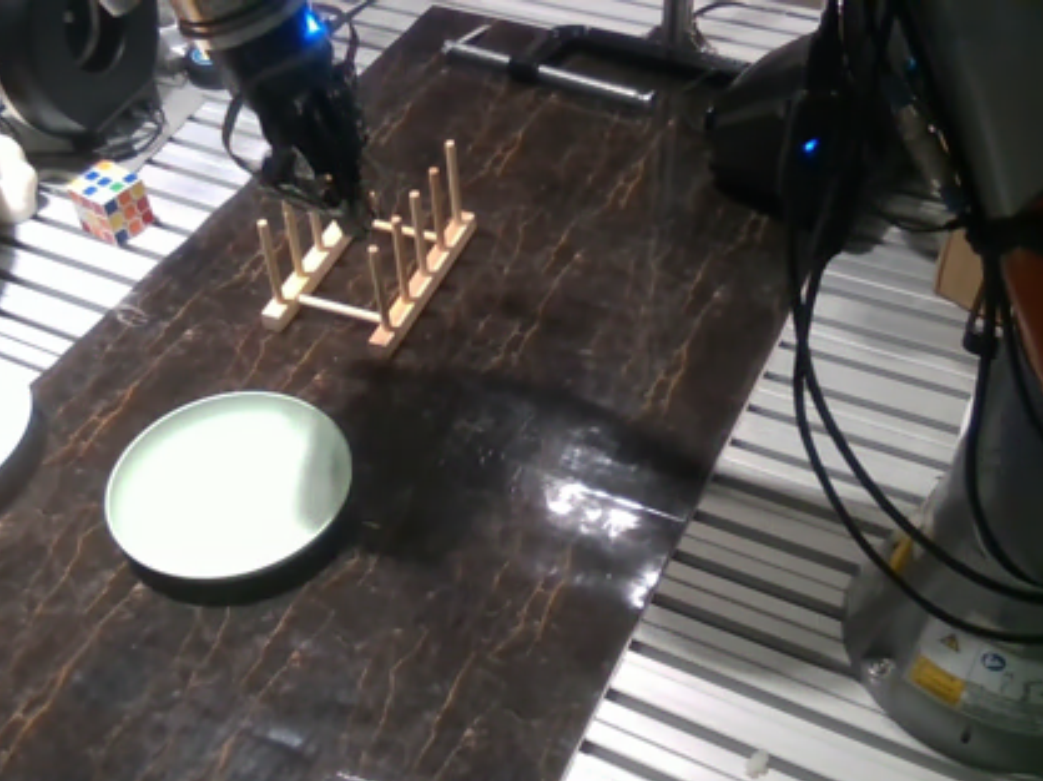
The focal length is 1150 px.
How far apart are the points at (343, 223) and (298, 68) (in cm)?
13.3
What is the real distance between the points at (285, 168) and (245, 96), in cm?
5.0
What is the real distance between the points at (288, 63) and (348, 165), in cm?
11.0
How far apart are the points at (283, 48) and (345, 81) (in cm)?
10.4
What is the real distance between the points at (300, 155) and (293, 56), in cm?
7.4
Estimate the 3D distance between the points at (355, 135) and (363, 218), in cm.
5.7
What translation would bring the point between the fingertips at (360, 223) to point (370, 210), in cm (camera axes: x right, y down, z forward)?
0.8, -0.8, -0.5
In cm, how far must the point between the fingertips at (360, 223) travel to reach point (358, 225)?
1.8
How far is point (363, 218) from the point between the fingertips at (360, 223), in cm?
1.9
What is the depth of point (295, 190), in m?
0.748
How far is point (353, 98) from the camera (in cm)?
80.1
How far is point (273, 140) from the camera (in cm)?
73.9
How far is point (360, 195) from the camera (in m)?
0.822
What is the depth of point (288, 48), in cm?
69.9
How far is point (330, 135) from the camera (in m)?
0.766
